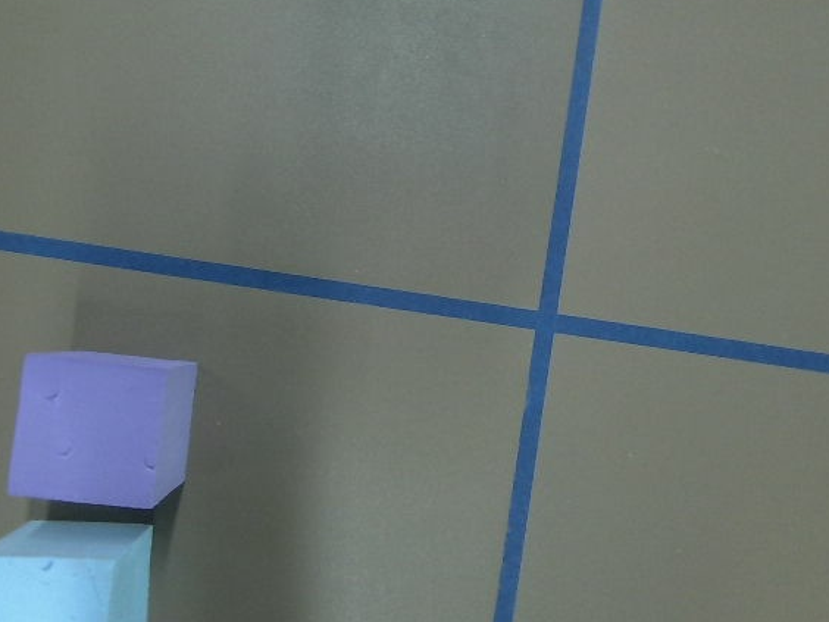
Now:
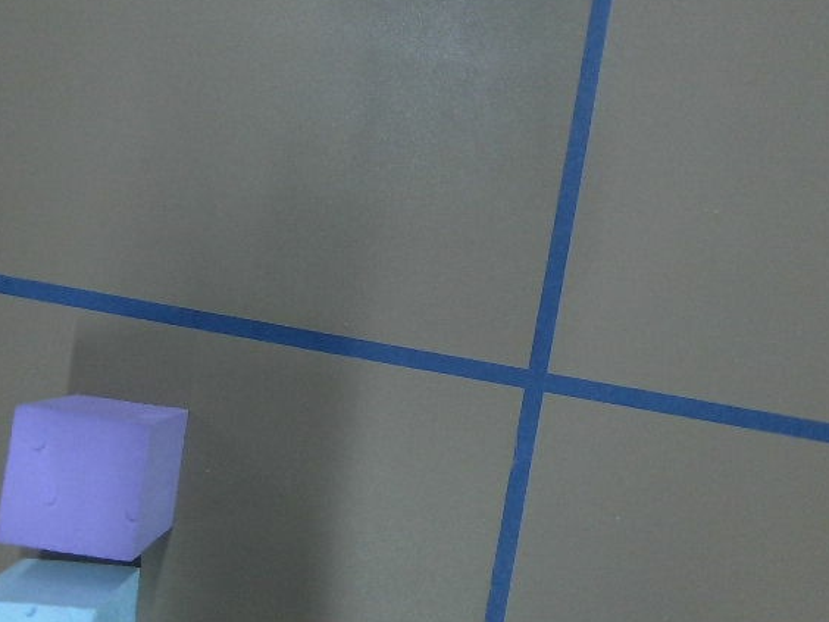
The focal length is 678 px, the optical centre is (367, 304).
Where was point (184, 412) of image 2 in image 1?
[193, 364]
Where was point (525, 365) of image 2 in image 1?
[535, 306]
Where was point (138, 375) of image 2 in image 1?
[144, 329]
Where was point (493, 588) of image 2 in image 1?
[510, 530]
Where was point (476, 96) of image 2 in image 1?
[479, 39]
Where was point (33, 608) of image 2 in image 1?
[49, 561]
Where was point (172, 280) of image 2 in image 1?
[176, 231]
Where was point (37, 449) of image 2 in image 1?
[48, 398]
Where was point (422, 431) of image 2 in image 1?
[435, 376]
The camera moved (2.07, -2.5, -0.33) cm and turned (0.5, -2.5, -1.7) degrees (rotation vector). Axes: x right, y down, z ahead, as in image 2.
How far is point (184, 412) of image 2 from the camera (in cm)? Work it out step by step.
In image 1: (193, 364)
Lens distortion: small
Corrected for the turn = (193, 364) rotated by (-0.5, 2.5, 1.7) degrees = (222, 365)
Shift in y = 365 − 412 = -47 px
Pixels from centre = 365 − 304 = 61 px
Depth = (focal length × move down − pixels from centre × move ahead) ÷ shift = (678 × (-2.5) − 61 × (-0.33)) ÷ (-47) = (-1695 − (-20.13)) ÷ (-47) = -1674.87 ÷ (-47) = 35.6 cm
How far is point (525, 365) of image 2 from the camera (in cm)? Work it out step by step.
In image 1: (535, 306)
Lens distortion: small
Corrected for the turn = (535, 306) rotated by (-0.5, 2.5, 1.7) degrees = (567, 317)
Shift in y = 317 − 365 = -48 px
Pixels from centre = 317 − 304 = 13 px
Depth = (focal length × move down − pixels from centre × move ahead) ÷ shift = (678 × (-2.5) − 13 × (-0.33)) ÷ (-48) = (-1695 − (-4.29)) ÷ (-48) = -1690.71 ÷ (-48) = 35.2 cm
